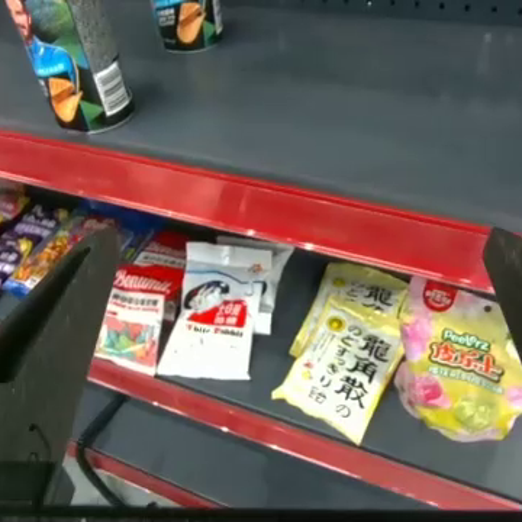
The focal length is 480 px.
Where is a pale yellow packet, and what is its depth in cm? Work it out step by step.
Pixel: (337, 382)
Opposite edges: (309, 343), (386, 386)
Span in pixels = √((386 − 309)² + (386 − 343)²) = 88 px
Actual span ≈ 11.8 cm
Distance = focal length × actual span ÷ span in pixels = 480 × 11.8 ÷ 88 = 64.4 cm
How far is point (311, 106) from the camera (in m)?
0.39
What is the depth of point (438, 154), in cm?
33.1
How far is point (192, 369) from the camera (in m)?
0.69
